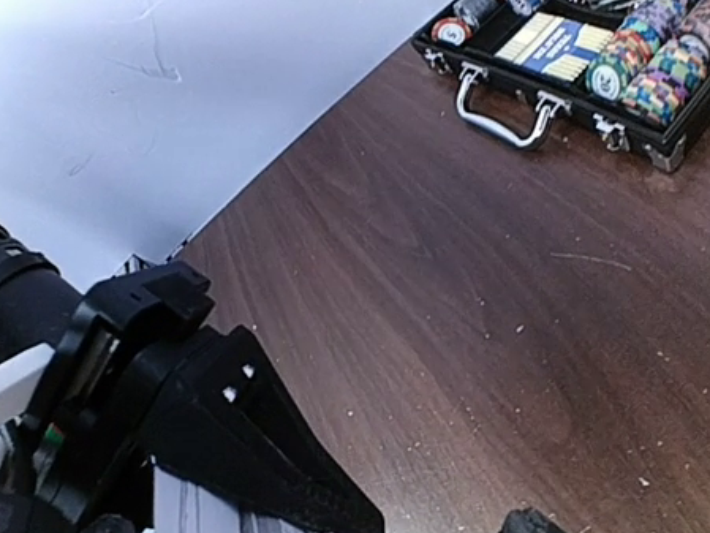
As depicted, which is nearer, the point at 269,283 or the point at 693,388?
the point at 693,388

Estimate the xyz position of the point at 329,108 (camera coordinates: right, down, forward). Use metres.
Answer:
(-0.029, -0.191, 0.630)

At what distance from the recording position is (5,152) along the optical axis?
1.707ft

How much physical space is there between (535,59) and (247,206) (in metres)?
0.333

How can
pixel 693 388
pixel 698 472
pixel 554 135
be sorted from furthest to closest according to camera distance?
pixel 554 135
pixel 693 388
pixel 698 472

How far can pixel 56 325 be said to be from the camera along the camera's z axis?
13.0 cm

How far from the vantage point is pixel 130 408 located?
0.114 metres

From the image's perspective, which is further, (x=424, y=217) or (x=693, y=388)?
(x=424, y=217)

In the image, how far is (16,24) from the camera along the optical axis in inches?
17.80

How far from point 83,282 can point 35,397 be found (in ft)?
1.996

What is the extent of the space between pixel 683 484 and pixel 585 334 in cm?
10.5

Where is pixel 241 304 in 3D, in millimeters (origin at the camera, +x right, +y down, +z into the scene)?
(-105, 35, 489)

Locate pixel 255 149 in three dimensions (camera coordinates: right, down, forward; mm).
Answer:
(-119, -141, 630)

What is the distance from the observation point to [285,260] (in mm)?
486

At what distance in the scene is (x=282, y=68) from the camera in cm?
58.7

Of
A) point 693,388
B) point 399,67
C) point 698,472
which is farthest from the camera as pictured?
point 399,67

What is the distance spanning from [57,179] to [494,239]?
0.498m

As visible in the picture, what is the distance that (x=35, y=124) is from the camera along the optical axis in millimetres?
519

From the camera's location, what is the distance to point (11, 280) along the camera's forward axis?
0.133m

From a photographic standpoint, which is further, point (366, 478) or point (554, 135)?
point (554, 135)

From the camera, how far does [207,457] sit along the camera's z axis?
0.119m

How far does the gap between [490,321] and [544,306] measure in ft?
0.119

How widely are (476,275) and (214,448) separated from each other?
268 millimetres
